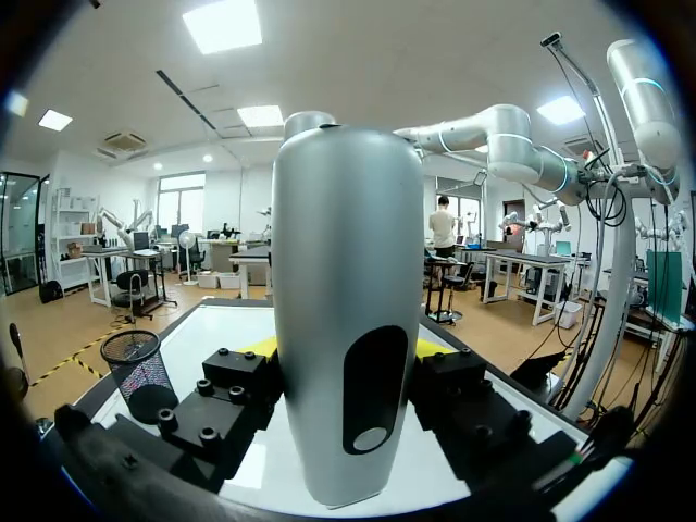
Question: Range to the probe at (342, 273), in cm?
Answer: 7.0 cm

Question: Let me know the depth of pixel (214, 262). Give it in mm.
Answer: 3672 mm

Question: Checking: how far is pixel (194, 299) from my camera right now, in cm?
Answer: 269.5 cm

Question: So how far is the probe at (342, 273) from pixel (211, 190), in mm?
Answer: 5947 mm

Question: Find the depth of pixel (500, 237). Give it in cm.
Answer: 493.4 cm

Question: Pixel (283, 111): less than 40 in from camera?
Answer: no

